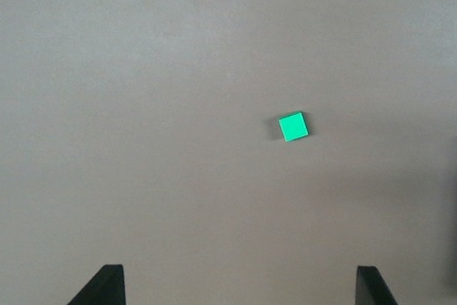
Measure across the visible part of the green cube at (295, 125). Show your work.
Physical size ≈ 3.9 cm
Edges: (281, 130), (305, 122)
Size in pixels = √((305 − 281)² + (130 − 122)²) = 25 px
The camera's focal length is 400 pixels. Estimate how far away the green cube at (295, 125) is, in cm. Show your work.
Distance from the camera = focal length × physical size / size in pixels = 400 × 3.9 / 25 = 62.4 cm
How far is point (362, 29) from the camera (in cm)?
58.6
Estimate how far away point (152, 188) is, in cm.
64.8
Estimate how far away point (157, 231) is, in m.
0.661
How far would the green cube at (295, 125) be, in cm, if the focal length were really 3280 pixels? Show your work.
Distance from the camera = focal length × physical size / size in pixels = 3280 × 3.9 / 25 = 511.7 cm
